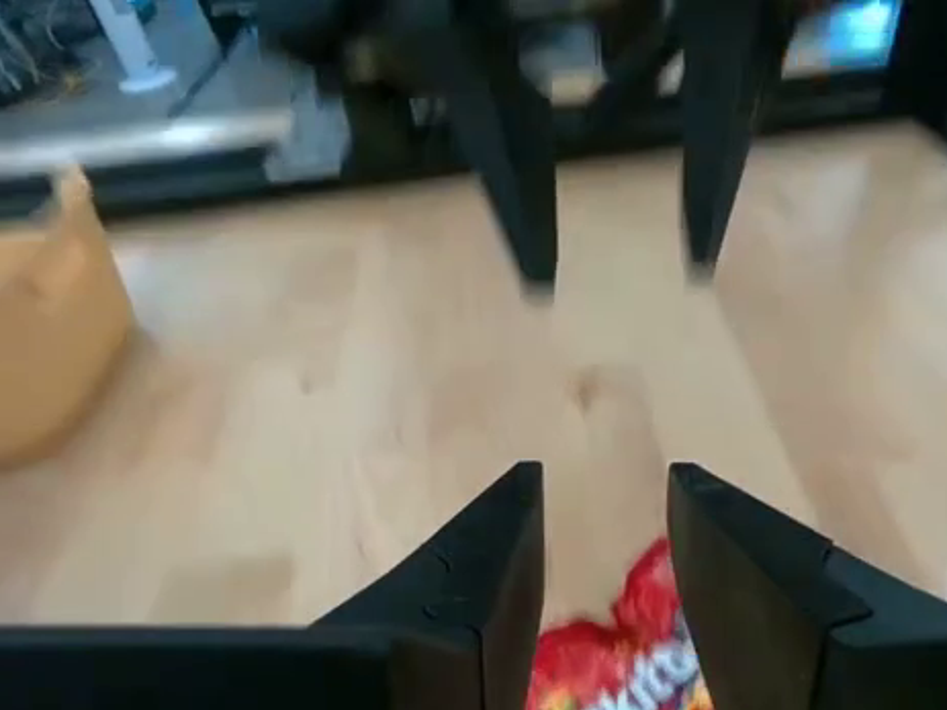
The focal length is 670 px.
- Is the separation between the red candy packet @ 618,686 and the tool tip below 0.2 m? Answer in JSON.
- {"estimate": true}
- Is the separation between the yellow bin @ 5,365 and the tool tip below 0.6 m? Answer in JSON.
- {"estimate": true}
